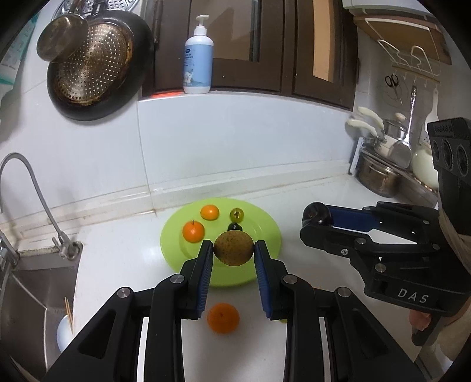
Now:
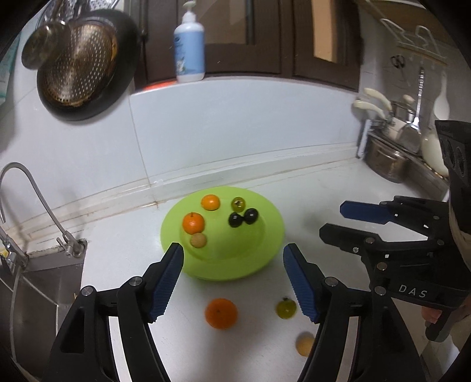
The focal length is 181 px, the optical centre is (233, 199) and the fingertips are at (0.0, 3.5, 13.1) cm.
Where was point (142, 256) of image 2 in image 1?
[140, 262]
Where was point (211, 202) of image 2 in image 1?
[210, 212]
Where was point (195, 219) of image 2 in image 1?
[196, 227]
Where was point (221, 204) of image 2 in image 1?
[220, 214]
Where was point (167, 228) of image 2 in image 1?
[166, 235]
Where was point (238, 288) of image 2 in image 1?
[239, 294]
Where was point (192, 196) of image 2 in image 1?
[191, 205]
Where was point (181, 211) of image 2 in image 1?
[181, 220]
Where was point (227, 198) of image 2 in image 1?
[226, 209]
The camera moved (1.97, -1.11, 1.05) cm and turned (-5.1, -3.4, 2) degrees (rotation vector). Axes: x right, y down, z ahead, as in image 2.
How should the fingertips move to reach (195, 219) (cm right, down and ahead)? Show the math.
In image 1: (196, 227)
Lens distortion: small
With the camera's turn undone = (196, 227) rotated by (5.1, 3.4, -2) degrees = (208, 212)
Parallax in x = 208 − 195 = 13 px
Pixels from centre = 208 − 233 = -25 px
Depth = (focal length × move right − pixels from centre × move ahead) / parallax = (181 × 1.97 − (-25) × 1.05) / 13 = (356.57 − (-26.25)) / 13 = 382.82 / 13 = 29.4 cm
Right of the camera = (x − centre x) × depth / focal length = (195 − 233) × 29.4 / 181 = -6.2 cm
Down from the camera = (y − centre y) × depth / focal length = (219 − 199) × 29.4 / 181 = 3.2 cm
From the fingertips = (right, down, depth) − fingertips = (-6.2, 3.2, 29.4) − (0.0, 3.5, 13.1) = (-6.2, -0.3, 16.3) cm
Between the fingers? no
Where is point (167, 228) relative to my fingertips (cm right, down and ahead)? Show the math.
In image 1: (166, 235)
Lens distortion: small
With the camera's turn undone = (166, 235) rotated by (5.1, 3.4, -2) degrees = (180, 220)
Parallax in x = 180 − 167 = 13 px
Pixels from centre = 180 − 233 = -53 px
Depth = (focal length × move right − pixels from centre × move ahead) / parallax = (181 × 1.97 − (-53) × 1.05) / 13 = (356.57 − (-55.65)) / 13 = 412.22 / 13 = 31.7 cm
Right of the camera ≈ -12.2 cm
Down from the camera ≈ 5.3 cm
From the fingertips = (right, down, depth) − fingertips = (-12.2, 5.3, 31.7) − (0.0, 3.5, 13.1) = (-12.2, 1.8, 18.6) cm
Between the fingers? no
